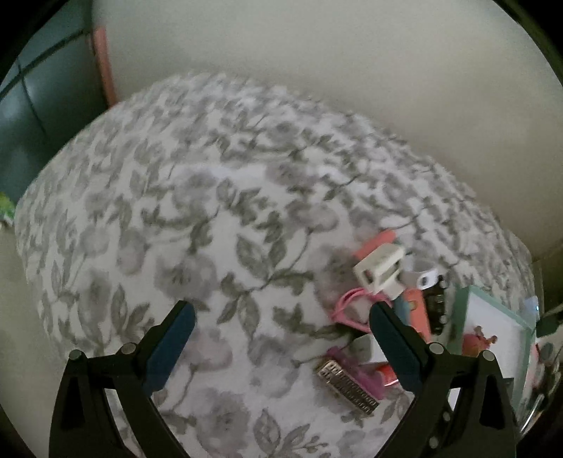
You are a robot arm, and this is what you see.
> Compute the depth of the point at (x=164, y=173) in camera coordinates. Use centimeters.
27.7 cm
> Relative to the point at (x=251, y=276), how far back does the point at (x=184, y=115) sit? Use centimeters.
13.4 cm
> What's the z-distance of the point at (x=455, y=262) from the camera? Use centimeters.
25.6 cm
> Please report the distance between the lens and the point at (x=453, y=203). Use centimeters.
31.9 cm
